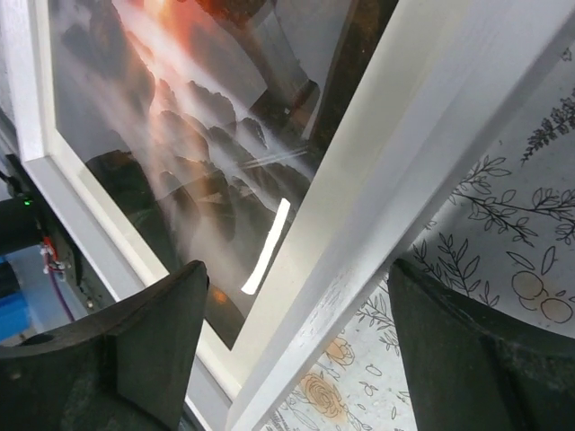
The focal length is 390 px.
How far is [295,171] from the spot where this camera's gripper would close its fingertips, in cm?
4.6

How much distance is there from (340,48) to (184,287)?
0.321 feet

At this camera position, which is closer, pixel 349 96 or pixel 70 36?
pixel 349 96

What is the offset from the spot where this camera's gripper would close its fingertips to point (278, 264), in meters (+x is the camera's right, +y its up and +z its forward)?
(-0.008, -0.005, 0.051)

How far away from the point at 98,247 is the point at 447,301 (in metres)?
0.335

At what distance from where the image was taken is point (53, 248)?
49.1 cm

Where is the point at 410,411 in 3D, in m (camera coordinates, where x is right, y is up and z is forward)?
(0.054, -0.087, 0.169)

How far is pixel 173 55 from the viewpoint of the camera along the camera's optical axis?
0.206m

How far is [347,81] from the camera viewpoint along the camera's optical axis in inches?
5.52

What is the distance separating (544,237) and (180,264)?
0.228 metres

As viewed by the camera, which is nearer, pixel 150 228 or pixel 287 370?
pixel 287 370

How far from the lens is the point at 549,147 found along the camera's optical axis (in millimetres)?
103

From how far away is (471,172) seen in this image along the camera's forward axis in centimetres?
12.0

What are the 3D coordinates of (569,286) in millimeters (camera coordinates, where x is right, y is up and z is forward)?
(82, -21, 110)

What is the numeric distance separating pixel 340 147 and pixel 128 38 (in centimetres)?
16.1

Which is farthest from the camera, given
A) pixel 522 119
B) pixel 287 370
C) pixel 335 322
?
pixel 287 370

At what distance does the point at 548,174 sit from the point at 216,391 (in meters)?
0.272

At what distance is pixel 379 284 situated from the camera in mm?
159

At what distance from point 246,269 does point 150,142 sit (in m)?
0.106

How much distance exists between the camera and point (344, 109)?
0.145 meters

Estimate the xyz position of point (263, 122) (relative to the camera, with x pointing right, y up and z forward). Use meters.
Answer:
(-0.011, 0.042, 0.176)

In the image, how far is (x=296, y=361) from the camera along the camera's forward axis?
207mm

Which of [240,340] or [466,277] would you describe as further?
[240,340]

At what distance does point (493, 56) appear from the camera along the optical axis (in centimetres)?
10.4

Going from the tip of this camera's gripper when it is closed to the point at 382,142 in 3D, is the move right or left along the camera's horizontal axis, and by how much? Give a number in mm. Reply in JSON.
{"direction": "right", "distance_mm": 30}

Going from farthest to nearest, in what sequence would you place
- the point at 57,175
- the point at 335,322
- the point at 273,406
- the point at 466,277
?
the point at 57,175
the point at 273,406
the point at 335,322
the point at 466,277

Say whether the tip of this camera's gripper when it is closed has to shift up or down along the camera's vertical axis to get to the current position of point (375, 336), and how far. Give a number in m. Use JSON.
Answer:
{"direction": "down", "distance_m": 0.033}
